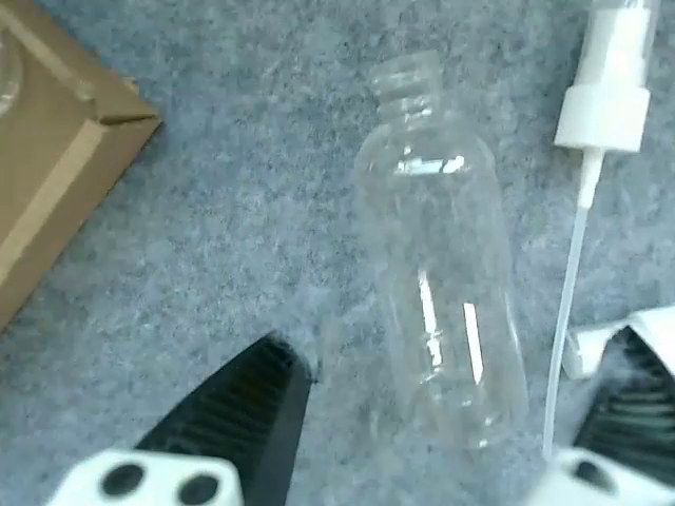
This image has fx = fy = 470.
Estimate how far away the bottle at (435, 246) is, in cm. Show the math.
Physical span ≈ 14.8 cm
Endpoints: (405, 56), (467, 447)
Span in the image = √((467 - 405)² + (447 - 56)²) = 396 px
Depth = focal length · physical span / span in the image = 470 · 14.8 / 396 = 17.6 cm
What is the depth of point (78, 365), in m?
0.18
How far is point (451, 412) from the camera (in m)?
0.19
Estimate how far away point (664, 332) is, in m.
0.15
